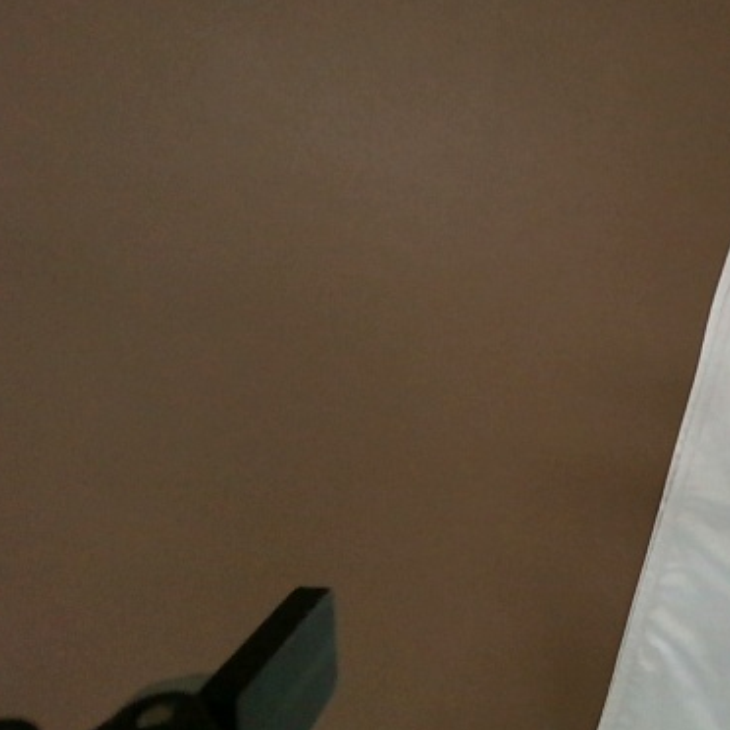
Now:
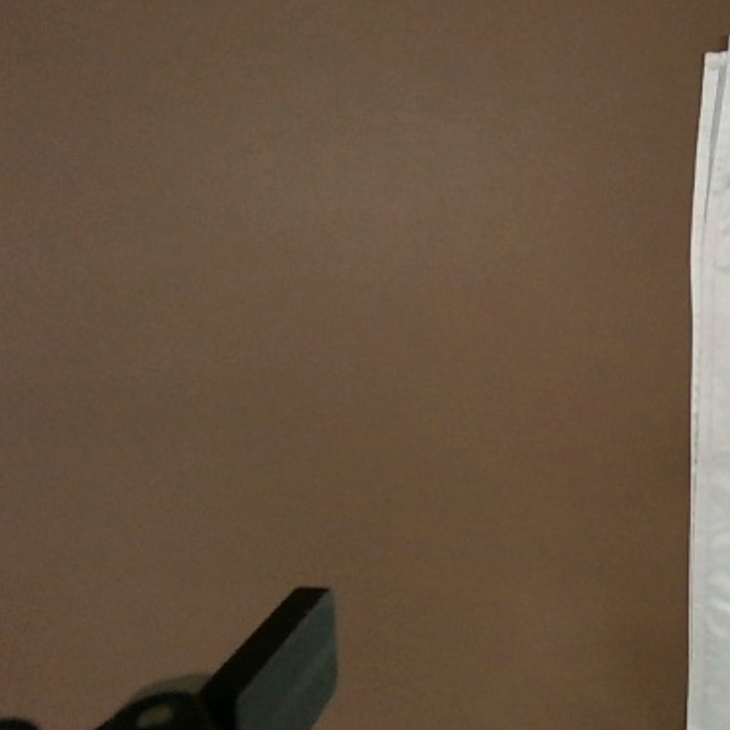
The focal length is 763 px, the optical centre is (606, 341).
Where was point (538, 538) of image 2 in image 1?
[497, 537]
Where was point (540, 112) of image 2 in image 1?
[607, 133]
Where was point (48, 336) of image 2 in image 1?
[51, 218]
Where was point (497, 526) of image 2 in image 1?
[460, 516]
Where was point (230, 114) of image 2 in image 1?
[302, 50]
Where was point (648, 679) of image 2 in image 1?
[567, 696]
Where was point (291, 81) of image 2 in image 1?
[372, 35]
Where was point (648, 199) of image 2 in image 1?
[687, 241]
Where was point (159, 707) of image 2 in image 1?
on the gripper
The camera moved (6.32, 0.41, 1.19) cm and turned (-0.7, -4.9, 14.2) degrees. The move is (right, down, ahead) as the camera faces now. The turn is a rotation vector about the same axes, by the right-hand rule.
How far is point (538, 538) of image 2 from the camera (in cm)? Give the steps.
Match in image 1: (497, 537)
Lens distortion: small
Corrected for the turn = (497, 537) rotated by (0.7, 4.9, -14.2) degrees = (612, 539)
Disparity in x = 612 − 538 = 74 px
Pixels from centre = 612 − 606 = 6 px
Depth = (focal length × move right − pixels from centre × move ahead) ÷ disparity = (763 × 6.32 − 6 × 1.19) ÷ 74 = (4822.16 − 7.14) ÷ 74 = 4815.02 ÷ 74 = 65.1 cm
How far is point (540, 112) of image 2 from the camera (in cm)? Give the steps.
Match in image 1: (607, 133)
Lens distortion: small
Corrected for the turn = (607, 133) rotated by (0.7, 4.9, -14.2) degrees = (619, 121)
Disparity in x = 619 − 540 = 79 px
Pixels from centre = 619 − 606 = 13 px
Depth = (focal length × move right − pixels from centre × move ahead) ÷ disparity = (763 × 6.32 − 13 × 1.19) ÷ 79 = (4822.16 − 15.47) ÷ 79 = 4806.69 ÷ 79 = 60.8 cm
